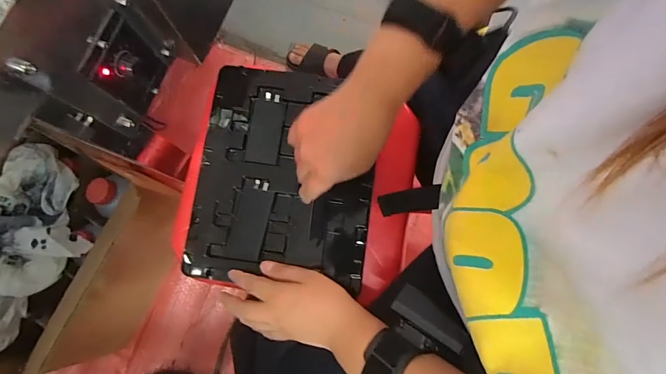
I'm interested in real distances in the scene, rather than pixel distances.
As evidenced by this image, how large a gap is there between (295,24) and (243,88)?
68.3 cm

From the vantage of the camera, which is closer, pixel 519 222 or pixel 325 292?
pixel 519 222

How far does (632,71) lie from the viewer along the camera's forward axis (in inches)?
5.92

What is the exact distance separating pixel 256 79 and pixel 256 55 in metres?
0.612

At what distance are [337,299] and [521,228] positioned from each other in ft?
0.667

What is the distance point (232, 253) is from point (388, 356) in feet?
0.749

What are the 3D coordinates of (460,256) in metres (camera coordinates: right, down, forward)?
(0.079, 0.043, 0.226)

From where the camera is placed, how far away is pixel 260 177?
0.462 meters

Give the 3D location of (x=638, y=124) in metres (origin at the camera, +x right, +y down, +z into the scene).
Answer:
(0.126, -0.026, 0.149)

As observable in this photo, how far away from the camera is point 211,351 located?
0.918m

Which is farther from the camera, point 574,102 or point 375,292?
point 375,292

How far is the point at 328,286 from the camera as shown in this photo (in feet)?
1.215

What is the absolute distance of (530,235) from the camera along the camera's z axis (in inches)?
7.97

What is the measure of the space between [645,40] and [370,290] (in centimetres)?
37.0

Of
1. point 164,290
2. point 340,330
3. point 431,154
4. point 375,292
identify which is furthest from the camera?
point 164,290

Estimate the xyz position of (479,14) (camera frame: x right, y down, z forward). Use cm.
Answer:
(11.2, -13.2, 27.2)

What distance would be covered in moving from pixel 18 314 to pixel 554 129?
0.851m

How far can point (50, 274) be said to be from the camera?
65.5 cm

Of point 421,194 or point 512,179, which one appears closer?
point 512,179

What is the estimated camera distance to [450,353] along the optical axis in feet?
1.045

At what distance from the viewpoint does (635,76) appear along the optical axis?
0.150 metres

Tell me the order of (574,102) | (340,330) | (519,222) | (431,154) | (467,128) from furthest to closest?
(431,154)
(340,330)
(467,128)
(519,222)
(574,102)

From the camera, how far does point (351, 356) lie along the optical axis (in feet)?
1.082
